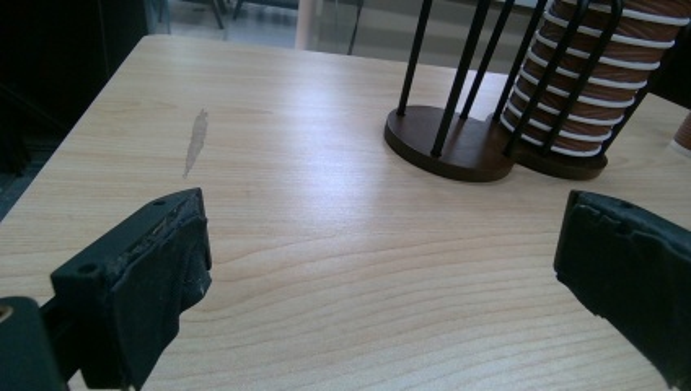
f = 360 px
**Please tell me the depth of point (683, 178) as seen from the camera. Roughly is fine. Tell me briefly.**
I'd estimate 336 mm.

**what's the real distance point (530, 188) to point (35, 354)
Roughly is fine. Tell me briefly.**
My estimate is 286 mm.

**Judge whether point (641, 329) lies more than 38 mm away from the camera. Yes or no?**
Yes.

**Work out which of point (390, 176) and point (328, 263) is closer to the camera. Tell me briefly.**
Point (328, 263), by the look of it.

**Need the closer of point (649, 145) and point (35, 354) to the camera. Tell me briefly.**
That's point (35, 354).

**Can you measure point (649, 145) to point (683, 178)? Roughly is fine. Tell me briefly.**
Best guess: 74 mm.

